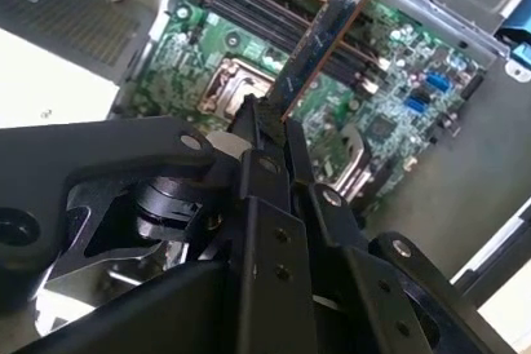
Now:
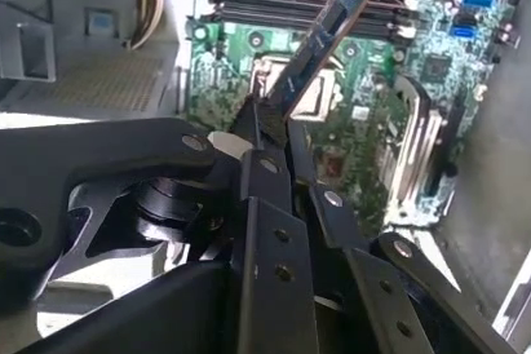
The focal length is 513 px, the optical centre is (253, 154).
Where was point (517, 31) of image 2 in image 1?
[459, 122]
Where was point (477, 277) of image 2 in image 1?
hidden
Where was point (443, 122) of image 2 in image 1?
[370, 178]
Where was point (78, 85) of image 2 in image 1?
[49, 15]
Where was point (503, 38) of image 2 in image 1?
[445, 123]
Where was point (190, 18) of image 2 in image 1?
out of view
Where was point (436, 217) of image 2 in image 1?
hidden
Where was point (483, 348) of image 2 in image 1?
on the gripper
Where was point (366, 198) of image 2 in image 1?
hidden
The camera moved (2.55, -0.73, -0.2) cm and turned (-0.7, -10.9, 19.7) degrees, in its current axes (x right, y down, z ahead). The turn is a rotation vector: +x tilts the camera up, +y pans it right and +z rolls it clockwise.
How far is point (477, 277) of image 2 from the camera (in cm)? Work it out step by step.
Match in image 1: hidden, so can't triangulate
Depth by eye ≈ 41.6 cm
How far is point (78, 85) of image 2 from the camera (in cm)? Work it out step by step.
Match in image 1: (49, 15)
Lens distortion: small
With the camera's turn undone = (49, 15) rotated by (0.7, 10.9, -19.7) degrees = (120, 74)
Parallax in x = 120 − 78 = 42 px
Pixels from centre = 120 − 253 = -133 px
Depth = (focal length × move right − pixels from centre × move ahead) / parallax = (513 × 2.55 − (-133) × (-0.2)) / 42 = (1308.15 − 26.6) / 42 = 1281.55 / 42 = 30.5 cm
